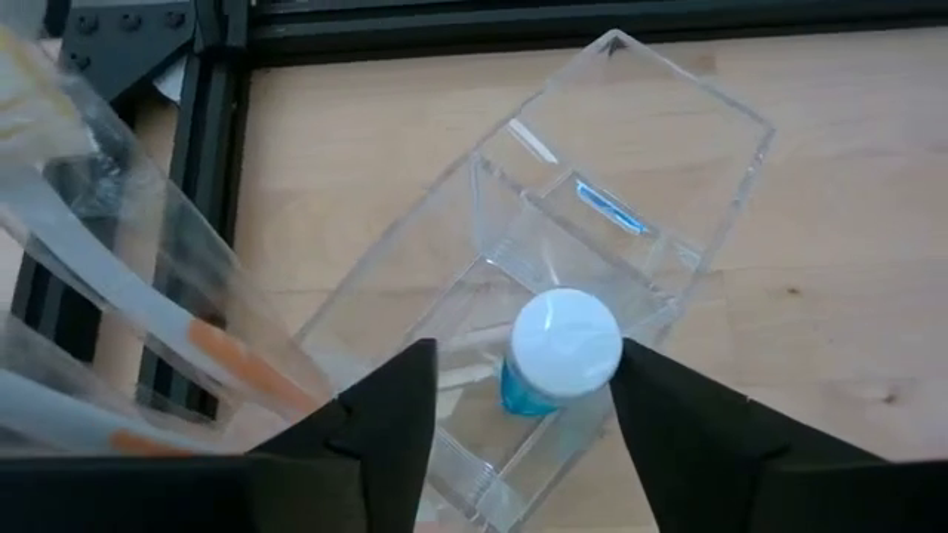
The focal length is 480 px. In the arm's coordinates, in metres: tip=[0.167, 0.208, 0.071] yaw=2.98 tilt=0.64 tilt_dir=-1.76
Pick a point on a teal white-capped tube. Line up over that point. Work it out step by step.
Teal white-capped tube: pixel (562, 347)
Spot straight below the gripper: (522, 354)
Offset right in the image ≈ 0.006 m
Offset up in the image ≈ -0.001 m
Image right, in the arm's axes = (cos(yaw), sin(yaw)) = (cos(2.98), sin(2.98)) = (-0.987, 0.161)
Image up, in the arm's axes = (-sin(yaw), cos(yaw)) = (-0.161, -0.987)
Move = offset right × image right + offset up × image up = 0.006 × (-0.987, 0.161) + (-0.001) × (-0.161, -0.987) = (-0.006, 0.002) m
Goal = tip + move = (0.167, 0.208) + (-0.006, 0.002) = (0.161, 0.210) m
Length of the move = √((-0.006)² + 0.002²) = 0.006 m
Lined up before the move (within 0.02 m)? 0.006 < 0.02, so yes
